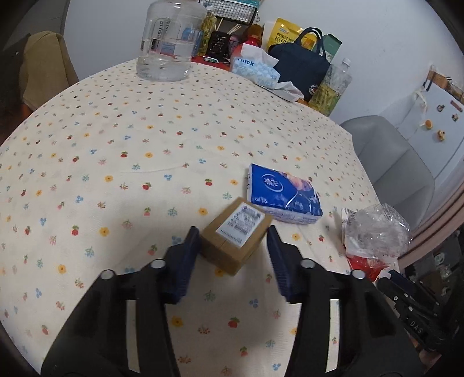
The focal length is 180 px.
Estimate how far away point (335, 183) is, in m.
0.250
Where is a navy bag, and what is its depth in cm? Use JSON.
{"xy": [301, 66], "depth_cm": 47.7}
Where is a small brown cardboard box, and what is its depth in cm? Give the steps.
Pixel: (236, 234)
Edge pixels: (215, 218), (254, 249)
Apparent size = sqrt((254 - 215)**2 + (249 - 218)**2) = 50 px
True size ~ 3.3 cm
Depth = focal length * true size / apparent size = 180 * 3.3 / 50 = 11.9 cm
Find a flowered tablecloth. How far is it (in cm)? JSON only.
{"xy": [116, 145], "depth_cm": 15.5}
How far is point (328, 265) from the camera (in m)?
0.148
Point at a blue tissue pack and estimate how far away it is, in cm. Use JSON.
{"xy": [282, 194], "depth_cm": 15.7}
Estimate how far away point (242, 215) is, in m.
0.125
